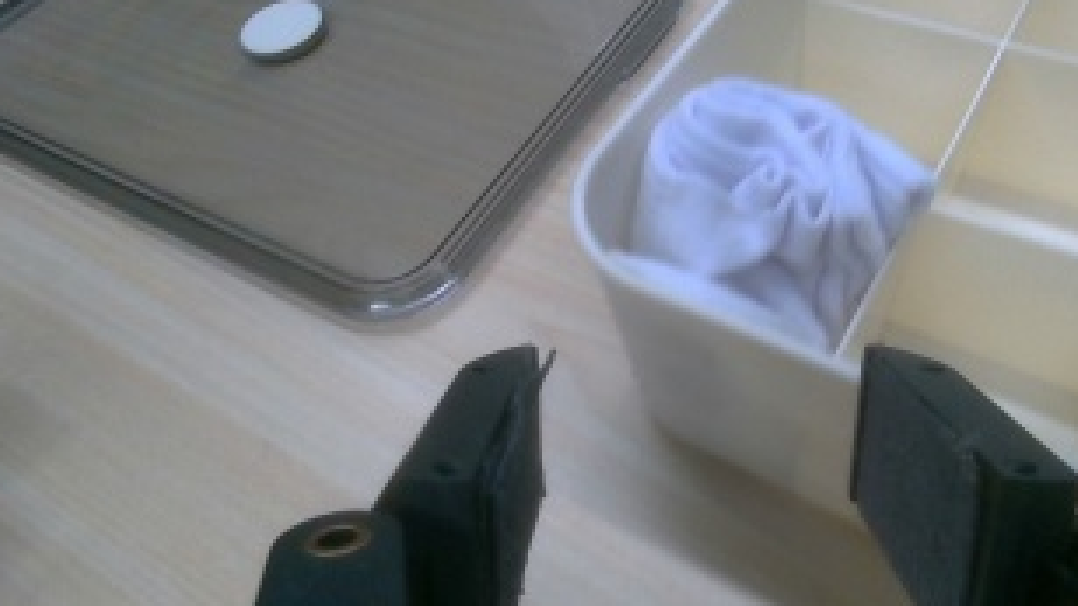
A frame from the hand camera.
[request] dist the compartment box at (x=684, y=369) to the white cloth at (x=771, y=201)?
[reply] 1.6 inches
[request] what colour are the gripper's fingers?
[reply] black
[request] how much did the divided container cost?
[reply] can't tell from the photo
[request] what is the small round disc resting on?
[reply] the dark see-through tray or lid
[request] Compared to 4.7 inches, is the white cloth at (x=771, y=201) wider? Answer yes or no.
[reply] no
